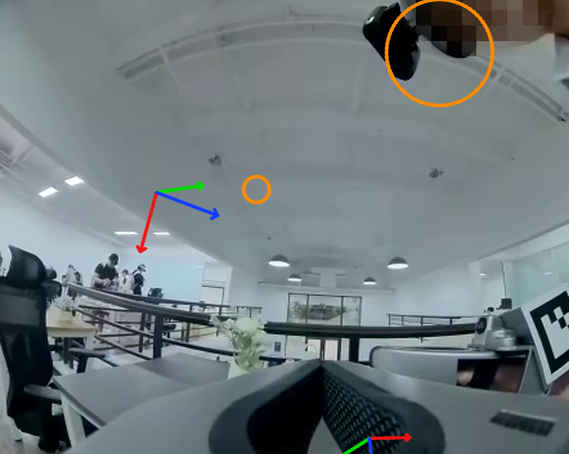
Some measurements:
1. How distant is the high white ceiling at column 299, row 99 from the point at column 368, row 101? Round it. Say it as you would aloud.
ninety-four centimetres
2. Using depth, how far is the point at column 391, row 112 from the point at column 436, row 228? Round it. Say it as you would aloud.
three hundred sixty-eight centimetres
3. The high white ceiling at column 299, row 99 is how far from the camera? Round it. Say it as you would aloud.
two hundred fifty-six centimetres
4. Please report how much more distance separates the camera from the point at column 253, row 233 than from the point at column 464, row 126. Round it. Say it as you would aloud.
four hundred fifty-one centimetres
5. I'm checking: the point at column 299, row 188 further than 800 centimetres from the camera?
no
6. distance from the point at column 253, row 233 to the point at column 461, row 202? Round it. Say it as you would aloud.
six hundred four centimetres
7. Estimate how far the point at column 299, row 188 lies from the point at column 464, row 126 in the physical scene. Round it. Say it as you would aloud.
three hundred thirty-two centimetres
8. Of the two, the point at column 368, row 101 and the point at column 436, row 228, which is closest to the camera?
the point at column 368, row 101
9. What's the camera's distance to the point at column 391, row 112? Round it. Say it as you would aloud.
two hundred thirty-seven centimetres
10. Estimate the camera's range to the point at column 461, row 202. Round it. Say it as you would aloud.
three hundred forty centimetres
